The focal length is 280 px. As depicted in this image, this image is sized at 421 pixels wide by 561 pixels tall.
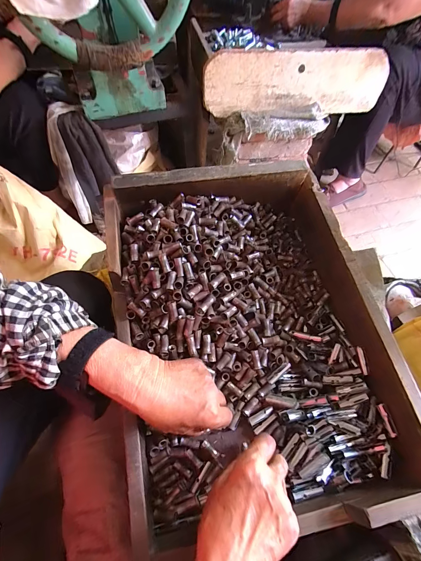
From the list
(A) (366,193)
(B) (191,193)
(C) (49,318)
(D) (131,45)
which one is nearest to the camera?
(C) (49,318)

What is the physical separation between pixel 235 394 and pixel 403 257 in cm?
95.5

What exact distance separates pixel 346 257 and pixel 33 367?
40.3 cm

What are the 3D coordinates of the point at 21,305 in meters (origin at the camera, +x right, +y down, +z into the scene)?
(-0.197, 0.026, 0.293)

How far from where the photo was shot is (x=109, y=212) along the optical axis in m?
0.397

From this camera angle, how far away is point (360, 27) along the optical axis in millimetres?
884

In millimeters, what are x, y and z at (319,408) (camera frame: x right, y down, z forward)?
(139, 162, 355)

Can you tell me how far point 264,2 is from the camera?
3.195ft

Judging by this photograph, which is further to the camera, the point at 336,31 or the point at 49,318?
the point at 336,31

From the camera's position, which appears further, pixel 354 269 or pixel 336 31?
pixel 336 31

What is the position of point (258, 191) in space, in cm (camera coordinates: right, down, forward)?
(7.8, -14.7, 46.0)

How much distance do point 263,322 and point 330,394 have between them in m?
0.123

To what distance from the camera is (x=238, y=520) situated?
0.794 ft

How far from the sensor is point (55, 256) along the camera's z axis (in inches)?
24.80

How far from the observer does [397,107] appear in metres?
0.920

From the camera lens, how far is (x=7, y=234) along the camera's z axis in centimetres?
60.1

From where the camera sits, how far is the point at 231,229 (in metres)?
0.436

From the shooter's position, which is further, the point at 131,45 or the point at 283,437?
the point at 131,45

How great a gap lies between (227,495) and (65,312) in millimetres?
245

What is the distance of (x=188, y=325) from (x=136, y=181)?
0.216m

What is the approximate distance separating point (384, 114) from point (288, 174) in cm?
77.0

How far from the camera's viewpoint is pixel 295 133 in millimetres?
809

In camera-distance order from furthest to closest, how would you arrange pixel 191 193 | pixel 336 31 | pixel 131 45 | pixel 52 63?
pixel 336 31, pixel 52 63, pixel 131 45, pixel 191 193
